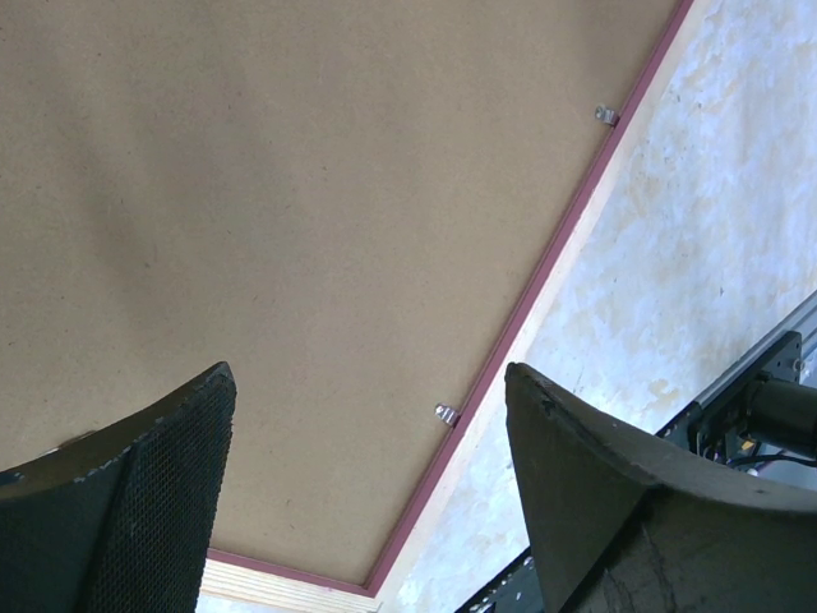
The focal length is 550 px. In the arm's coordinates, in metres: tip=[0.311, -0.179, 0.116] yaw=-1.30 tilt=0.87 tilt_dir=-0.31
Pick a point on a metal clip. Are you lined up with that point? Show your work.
Metal clip: pixel (449, 415)
Spot straight below the gripper: (240, 316)
Error right in the picture ≈ 0.122 m
Error up in the picture ≈ -0.071 m
Picture right, in the arm's axes = (cos(yaw), sin(yaw)) = (cos(-1.30), sin(-1.30)) = (0.267, -0.964)
Picture up, in the arm's axes = (-sin(yaw), cos(yaw)) = (0.964, 0.267)
Move = error right · picture right + error up · picture up = 0.122 · (0.267, -0.964) + (-0.071) · (0.964, 0.267) = (-0.036, -0.137) m
Target = tip + move = (0.311, -0.179) + (-0.036, -0.137) = (0.275, -0.316) m
Distance to move = √((-0.036)² + (-0.137)²) = 0.142 m
Lined up (within 0.02 m)? 0.142 ≥ 0.02, so no
